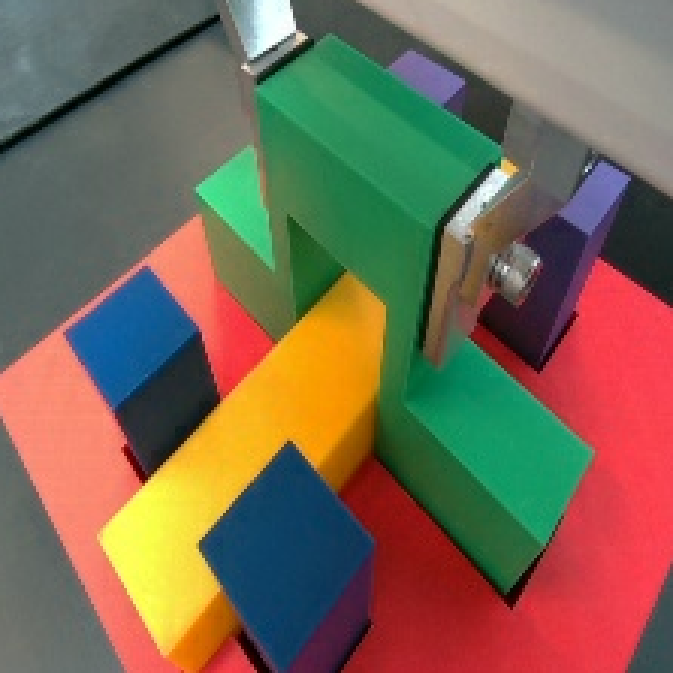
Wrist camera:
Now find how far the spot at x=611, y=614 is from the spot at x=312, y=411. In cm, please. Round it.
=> Best guess: 11 cm.
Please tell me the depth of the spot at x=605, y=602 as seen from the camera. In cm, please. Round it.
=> Depth: 15 cm.
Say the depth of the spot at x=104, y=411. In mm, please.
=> That's 193 mm.
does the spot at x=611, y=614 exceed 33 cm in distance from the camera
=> no
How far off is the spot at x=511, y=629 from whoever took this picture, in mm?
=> Close to 150 mm.
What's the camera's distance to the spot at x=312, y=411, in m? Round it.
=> Roughly 0.16 m from the viewpoint.
